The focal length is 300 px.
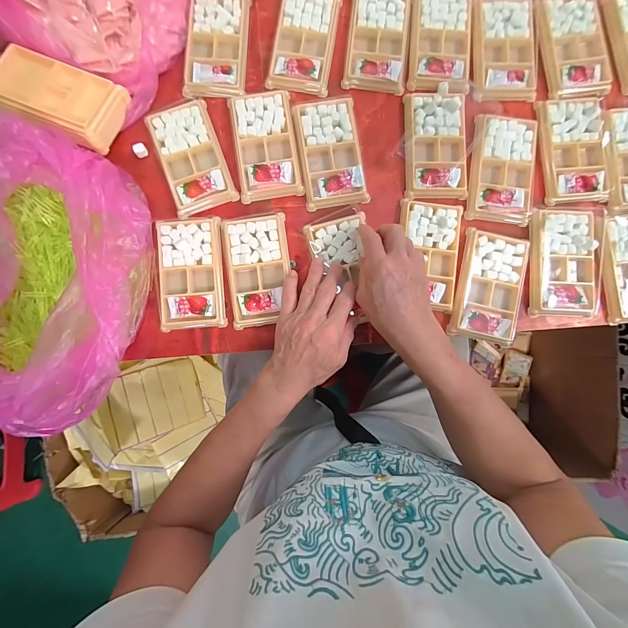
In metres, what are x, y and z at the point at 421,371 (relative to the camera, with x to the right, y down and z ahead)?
(0.110, 0.059, 0.310)

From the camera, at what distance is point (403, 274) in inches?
12.24

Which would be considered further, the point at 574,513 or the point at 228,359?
the point at 228,359

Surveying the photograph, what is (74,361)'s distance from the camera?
1.052 ft

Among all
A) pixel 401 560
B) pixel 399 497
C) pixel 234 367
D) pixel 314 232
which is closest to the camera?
pixel 401 560

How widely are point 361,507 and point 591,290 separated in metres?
0.384

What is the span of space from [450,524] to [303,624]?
0.378 feet

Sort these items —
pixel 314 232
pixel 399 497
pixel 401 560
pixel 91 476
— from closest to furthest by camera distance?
pixel 401 560 → pixel 399 497 → pixel 314 232 → pixel 91 476

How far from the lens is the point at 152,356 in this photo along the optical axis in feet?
1.276

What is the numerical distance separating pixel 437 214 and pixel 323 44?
10.71 inches

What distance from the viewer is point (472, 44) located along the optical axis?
1.308 ft

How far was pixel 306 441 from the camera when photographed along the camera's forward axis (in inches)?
16.55

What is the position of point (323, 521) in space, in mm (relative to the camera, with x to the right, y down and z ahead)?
(8, 158, 232)

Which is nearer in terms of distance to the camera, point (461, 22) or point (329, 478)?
point (329, 478)

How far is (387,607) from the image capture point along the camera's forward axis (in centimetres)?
17.6

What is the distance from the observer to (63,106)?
354mm

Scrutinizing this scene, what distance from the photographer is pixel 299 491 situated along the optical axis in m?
0.260

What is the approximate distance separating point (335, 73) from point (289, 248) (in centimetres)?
24.3

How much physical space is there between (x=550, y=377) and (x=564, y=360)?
0.214ft

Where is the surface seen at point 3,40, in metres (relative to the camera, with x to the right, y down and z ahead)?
(-0.368, -0.325, 0.360)

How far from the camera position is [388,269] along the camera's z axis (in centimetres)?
30.5

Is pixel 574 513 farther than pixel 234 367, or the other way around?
pixel 234 367

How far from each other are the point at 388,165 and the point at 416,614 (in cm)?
43.3
